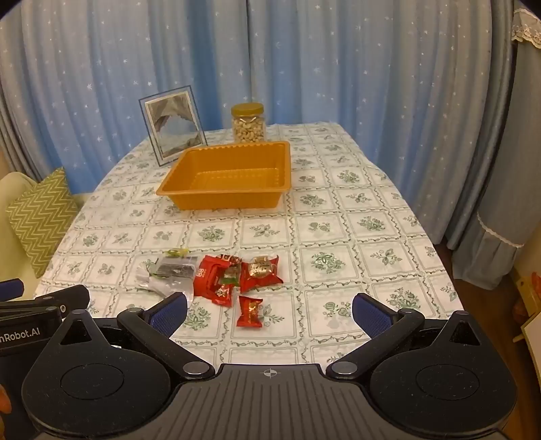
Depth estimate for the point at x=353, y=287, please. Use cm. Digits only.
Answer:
34.9
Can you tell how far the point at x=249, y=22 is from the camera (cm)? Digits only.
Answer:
66.3
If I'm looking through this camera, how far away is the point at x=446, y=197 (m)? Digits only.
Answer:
1.163
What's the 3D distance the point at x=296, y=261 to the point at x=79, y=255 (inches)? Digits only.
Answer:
18.0
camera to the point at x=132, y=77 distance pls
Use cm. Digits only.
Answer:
77.2
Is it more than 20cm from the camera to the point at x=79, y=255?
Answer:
Yes.
